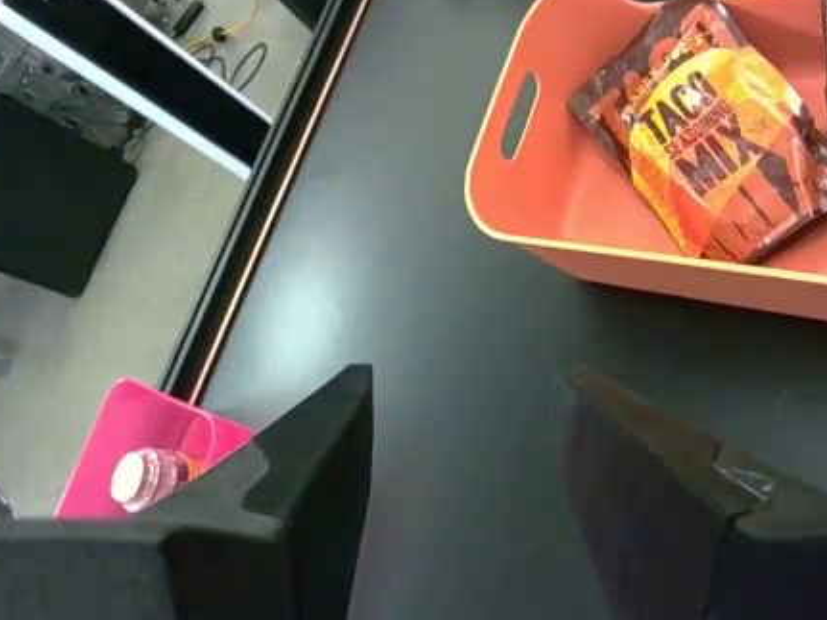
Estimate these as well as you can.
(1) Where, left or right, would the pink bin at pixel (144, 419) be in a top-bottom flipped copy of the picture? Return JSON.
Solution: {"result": "left"}
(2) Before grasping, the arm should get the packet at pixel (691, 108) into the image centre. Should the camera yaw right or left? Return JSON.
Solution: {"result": "right"}
